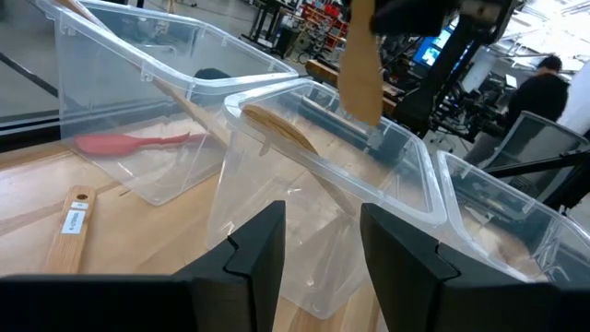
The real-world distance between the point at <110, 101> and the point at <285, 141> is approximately 209mm.
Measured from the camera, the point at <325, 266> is 257mm away.
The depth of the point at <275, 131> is 217mm.
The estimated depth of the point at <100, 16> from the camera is 328mm.
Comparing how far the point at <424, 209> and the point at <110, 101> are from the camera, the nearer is the point at <424, 209>.
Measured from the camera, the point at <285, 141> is 214mm away.
